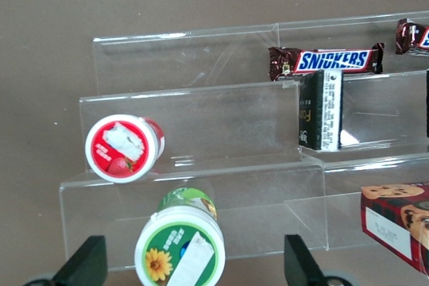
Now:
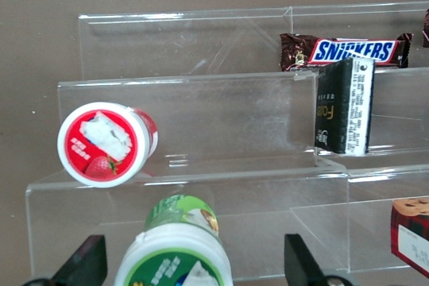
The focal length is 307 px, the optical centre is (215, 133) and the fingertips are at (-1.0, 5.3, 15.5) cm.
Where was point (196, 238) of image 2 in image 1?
[196, 215]
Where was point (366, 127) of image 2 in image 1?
[338, 127]
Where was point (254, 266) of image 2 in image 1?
[247, 245]
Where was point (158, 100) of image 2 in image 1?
[164, 110]
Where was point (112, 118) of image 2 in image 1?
[128, 127]
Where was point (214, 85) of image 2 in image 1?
[211, 95]
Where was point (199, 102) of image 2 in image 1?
[198, 110]
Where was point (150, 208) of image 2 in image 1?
[160, 199]
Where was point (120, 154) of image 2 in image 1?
[135, 155]
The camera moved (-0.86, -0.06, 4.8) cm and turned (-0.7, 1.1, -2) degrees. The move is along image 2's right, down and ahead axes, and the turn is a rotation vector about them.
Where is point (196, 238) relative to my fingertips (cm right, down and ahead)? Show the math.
Same point in image 1: (196, 215)
Lens distortion: small
Without the rotation = (196, 215) rotated by (0.7, -1.1, 2) degrees = (187, 210)
Shift in y = 210 - 238 = -28 px
Pixels from centre = 210 - 133 = 77 px
Depth = (focal length · move down - pixels from centre · move ahead) / shift = (307 · (-0.06) - 77 · 4.8) / (-28) = (-18.42 - 369.6) / (-28) = -388.02 / (-28) = 13.9 cm
Right of the camera = (x - centre x) · depth / focal length = (196 - 215) · 13.9 / 307 = -0.9 cm
Down from the camera = (y - centre y) · depth / focal length = (238 - 133) · 13.9 / 307 = 4.8 cm
From the fingertips = (right, down, depth) - fingertips = (-0.9, 4.8, 13.9) - (-1.0, 5.3, 15.5) = (0.1, -0.5, -1.6) cm
Between the fingers? yes
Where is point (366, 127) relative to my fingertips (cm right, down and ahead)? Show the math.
Same point in image 1: (338, 127)
Lens distortion: small
Without the rotation = (338, 127) rotated by (0.7, -1.1, 2) degrees = (331, 127)
Shift in x = 331 - 366 = -35 px
Pixels from centre = 331 - 215 = 116 px
Depth = (focal length · move right - pixels from centre · move ahead) / shift = (307 · (-0.86) - 116 · 4.8) / (-35) = (-264.02 - 556.8) / (-35) = -820.82 / (-35) = 23.5 cm
Right of the camera = (x - centre x) · depth / focal length = (366 - 215) · 23.5 / 307 = 11.6 cm
Down from the camera = (y - centre y) · depth / focal length = (127 - 133) · 23.5 / 307 = -0.5 cm
From the fingertips = (right, down, depth) - fingertips = (11.6, -0.5, 23.5) - (-1.0, 5.3, 15.5) = (12.6, -5.8, 8.0) cm
Between the fingers? no
